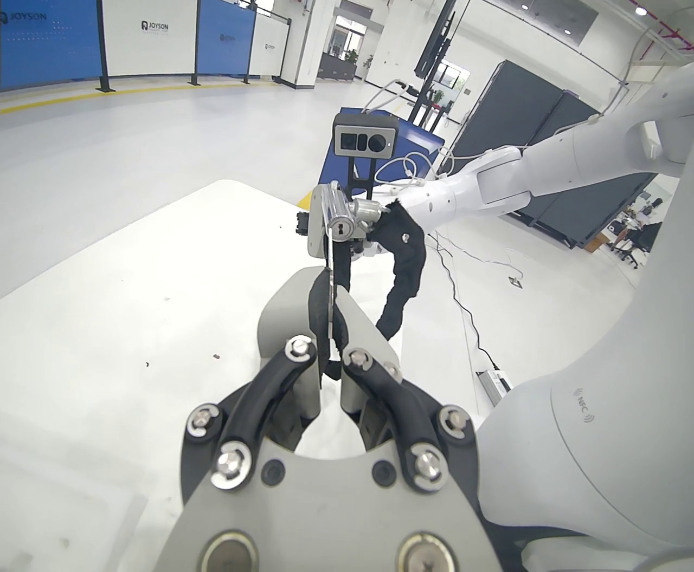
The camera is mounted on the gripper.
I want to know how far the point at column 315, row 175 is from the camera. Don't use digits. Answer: two hundred fifty-five centimetres
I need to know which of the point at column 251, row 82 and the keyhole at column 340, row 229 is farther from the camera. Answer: the point at column 251, row 82
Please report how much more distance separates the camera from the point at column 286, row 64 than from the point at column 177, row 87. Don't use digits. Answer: one hundred fifty-one centimetres
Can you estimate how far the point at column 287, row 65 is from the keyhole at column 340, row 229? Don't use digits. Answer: six hundred thirty centimetres
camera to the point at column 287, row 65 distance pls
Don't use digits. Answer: four hundred seventy-five centimetres
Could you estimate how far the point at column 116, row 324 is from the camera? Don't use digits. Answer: thirty-six centimetres
